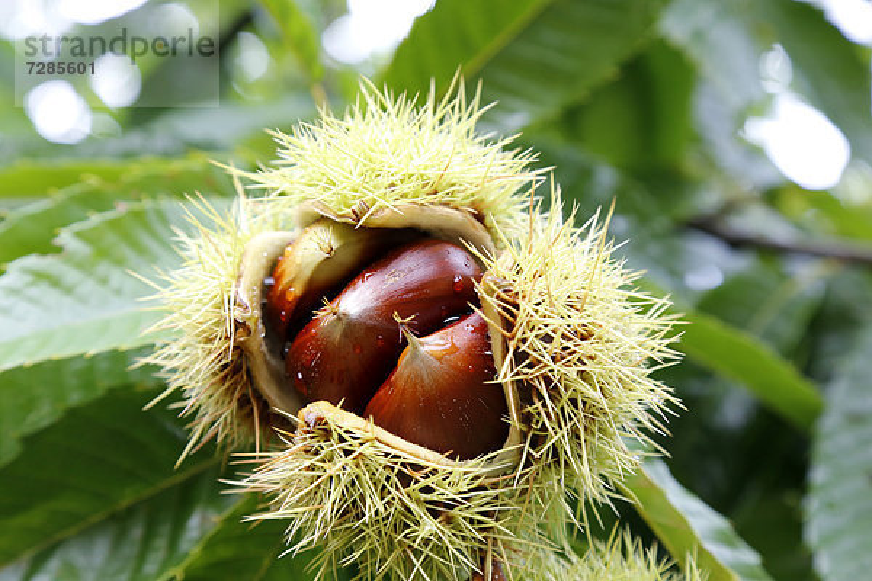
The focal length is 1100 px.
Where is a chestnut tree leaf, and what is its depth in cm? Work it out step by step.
Pixel: (752, 366)
Edge pixels: (683, 318), (818, 413)
Span in the image = sqrt((818 - 683)**2 + (413 - 318)**2) = 165 px
Real span ~ 3.9 cm
Depth = focal length * real span / span in the image = 1100 * 3.9 / 165 = 26.0 cm
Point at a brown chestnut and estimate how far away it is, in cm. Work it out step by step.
Pixel: (374, 324)
Edge pixels: (295, 388), (464, 250)
Span in the image = sqrt((464 - 295)**2 + (388 - 250)**2) = 218 px
Real span ~ 3.6 cm
Depth = focal length * real span / span in the image = 1100 * 3.6 / 218 = 18.2 cm
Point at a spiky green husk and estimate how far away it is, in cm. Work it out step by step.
Pixel: (558, 417)
Edge pixels: (320, 571), (654, 298)
Span in the image = sqrt((654 - 320)**2 + (571 - 298)**2) = 431 px
Real span ~ 6.9 cm
Depth = focal length * real span / span in the image = 1100 * 6.9 / 431 = 17.6 cm
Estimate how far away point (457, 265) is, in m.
0.188
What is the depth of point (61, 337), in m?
0.197
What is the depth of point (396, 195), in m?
0.187
